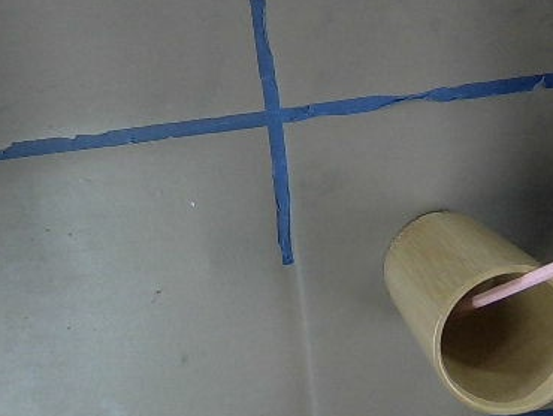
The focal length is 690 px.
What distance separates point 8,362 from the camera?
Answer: 48.4 cm
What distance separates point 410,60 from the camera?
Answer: 45.1 cm
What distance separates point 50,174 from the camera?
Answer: 45.8 cm
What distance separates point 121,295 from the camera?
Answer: 47.6 cm
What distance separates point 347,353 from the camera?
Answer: 49.1 cm
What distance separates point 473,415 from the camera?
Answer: 50.4 cm
